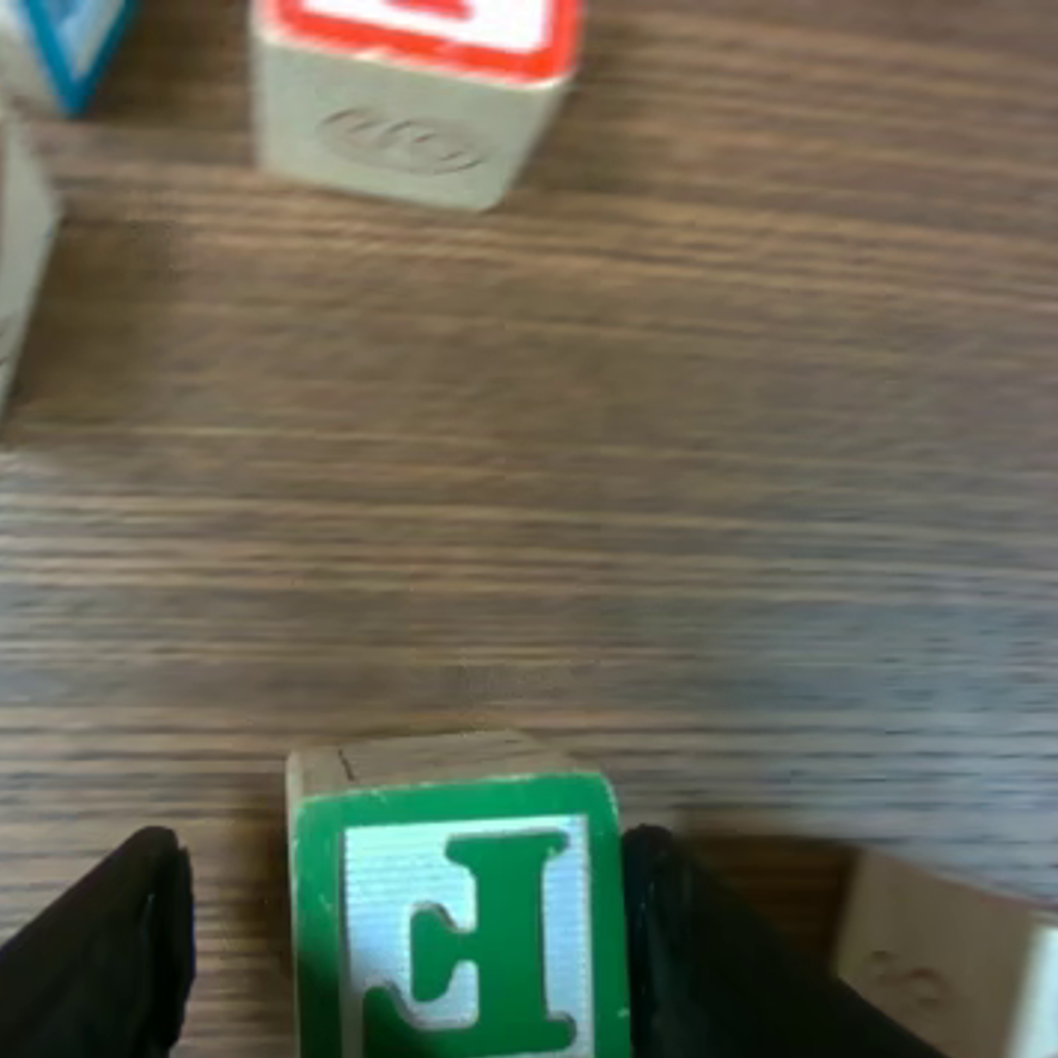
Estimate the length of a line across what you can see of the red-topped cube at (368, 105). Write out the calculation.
Physical size ≈ 3.3 cm
Opposite edges: (254, 105), (557, 105)
Apparent size = 557 - 254 = 303 px
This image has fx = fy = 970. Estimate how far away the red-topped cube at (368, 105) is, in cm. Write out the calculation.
Distance = focal length · physical size / apparent size = 970 · 3.3 / 303 = 10.6 cm
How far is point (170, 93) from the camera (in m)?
0.120
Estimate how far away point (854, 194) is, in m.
0.131
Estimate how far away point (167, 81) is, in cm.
12.0
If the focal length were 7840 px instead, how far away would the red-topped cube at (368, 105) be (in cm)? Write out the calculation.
Distance = focal length · physical size / apparent size = 7840 · 3.3 / 303 = 85.4 cm
